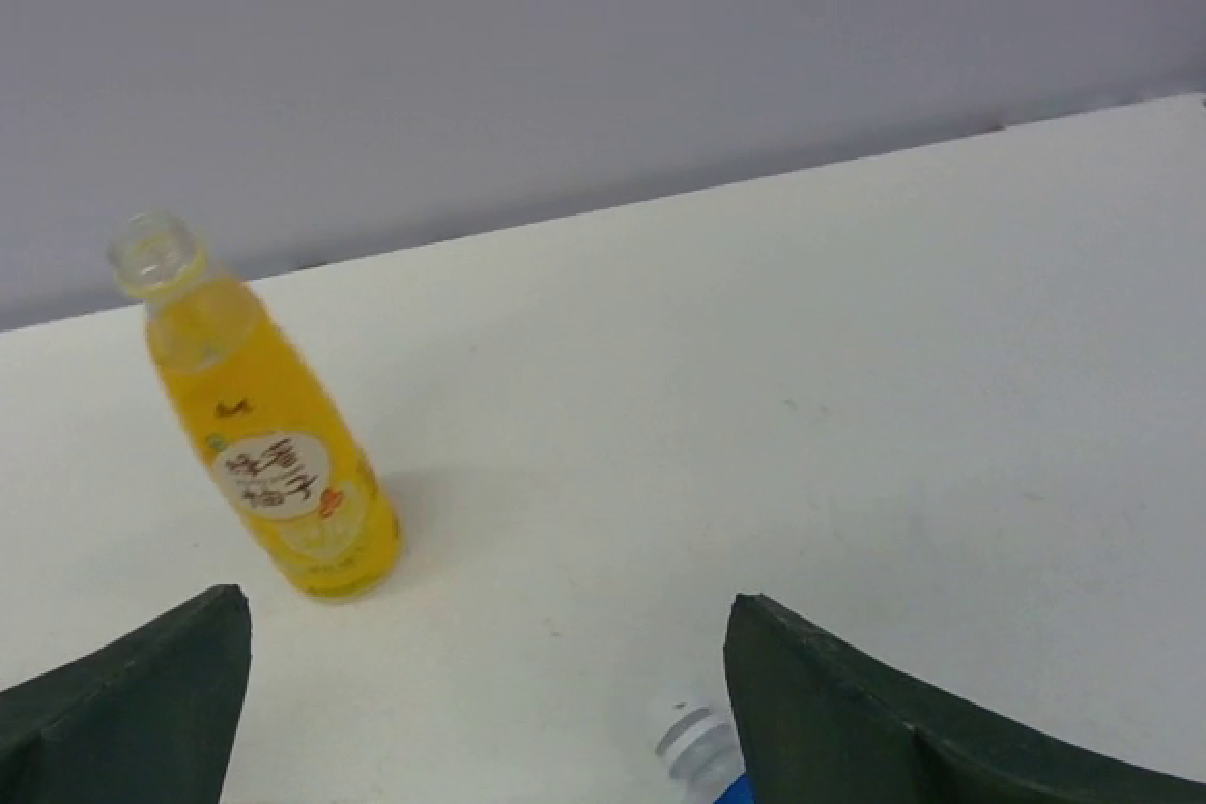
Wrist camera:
Question: What does the small bottle at x=262, y=423 measure across?
Options: 2.1 in | 1.1 in
Answer: 2.1 in

Question: Checking: how far is the small bottle at x=262, y=423 from my camera right now?
Options: 9.8 in | 13.8 in
Answer: 13.8 in

